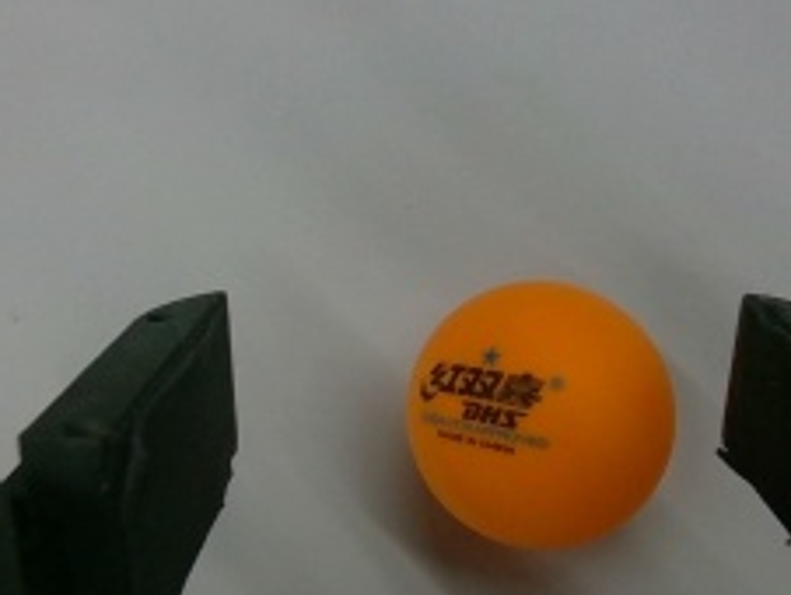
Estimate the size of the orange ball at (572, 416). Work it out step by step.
True size ≈ 3.6 cm
Endpoints: (407, 416), (673, 416)
Size in the image = 673 − 407 = 266 px
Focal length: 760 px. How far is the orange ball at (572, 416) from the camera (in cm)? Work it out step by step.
Depth = focal length × true size ÷ size in the image = 760 × 3.6 ÷ 266 = 10.3 cm
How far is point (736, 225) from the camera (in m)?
0.147
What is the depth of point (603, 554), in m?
0.125
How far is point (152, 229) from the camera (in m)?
0.143
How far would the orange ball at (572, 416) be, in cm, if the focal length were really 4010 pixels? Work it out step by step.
Depth = focal length × true size ÷ size in the image = 4010 × 3.6 ÷ 266 = 54.3 cm
